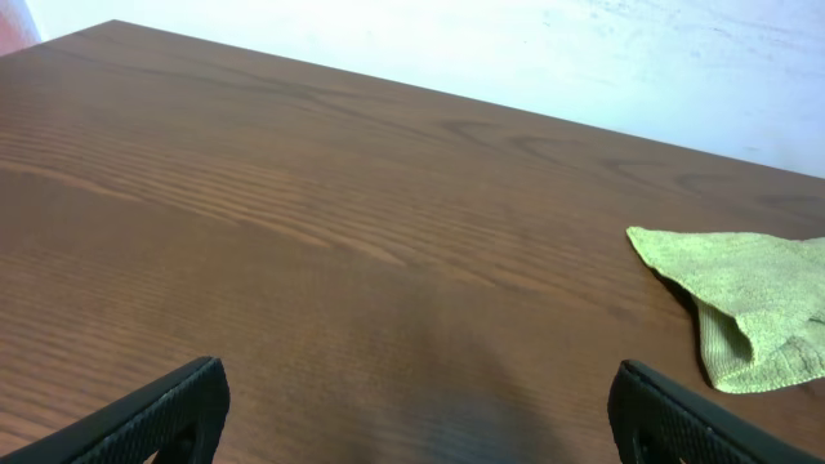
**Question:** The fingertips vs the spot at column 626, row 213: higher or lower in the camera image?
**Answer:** lower

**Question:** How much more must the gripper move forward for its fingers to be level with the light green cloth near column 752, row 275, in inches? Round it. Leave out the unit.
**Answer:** 10

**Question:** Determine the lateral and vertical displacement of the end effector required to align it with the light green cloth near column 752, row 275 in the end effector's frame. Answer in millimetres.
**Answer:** 315 to the right, 133 down

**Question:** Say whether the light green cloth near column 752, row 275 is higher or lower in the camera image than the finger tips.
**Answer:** higher

